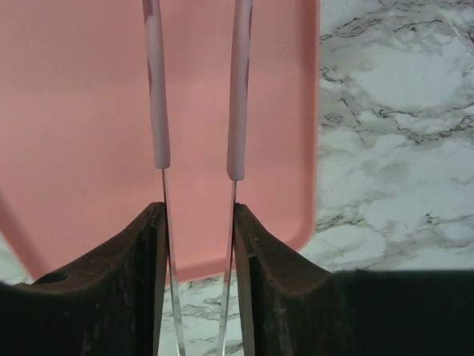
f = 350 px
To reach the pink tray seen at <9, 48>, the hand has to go left.
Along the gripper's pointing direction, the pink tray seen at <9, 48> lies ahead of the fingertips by 8 centimeters.
